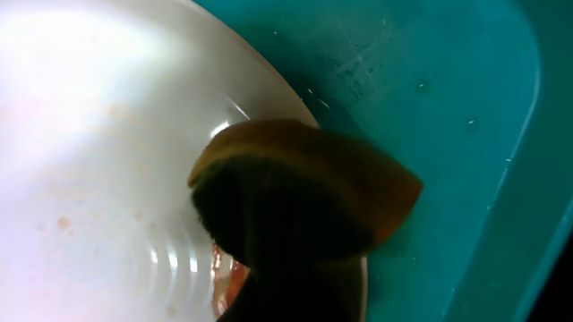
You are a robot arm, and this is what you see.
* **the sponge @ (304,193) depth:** 0.086 meters
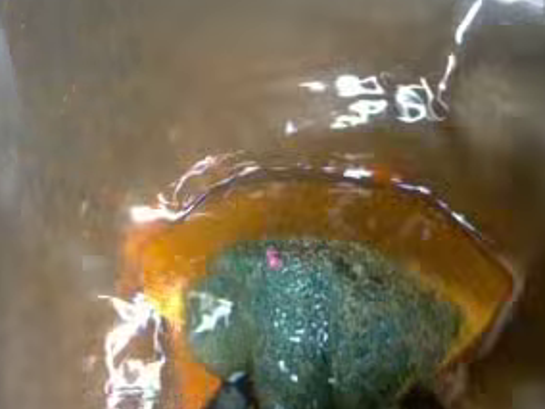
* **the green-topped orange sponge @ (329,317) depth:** 0.075 meters
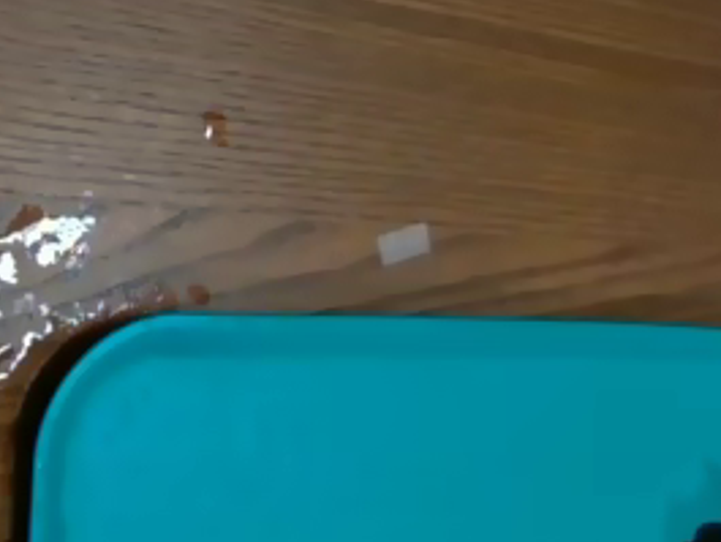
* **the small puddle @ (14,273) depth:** 0.279 meters
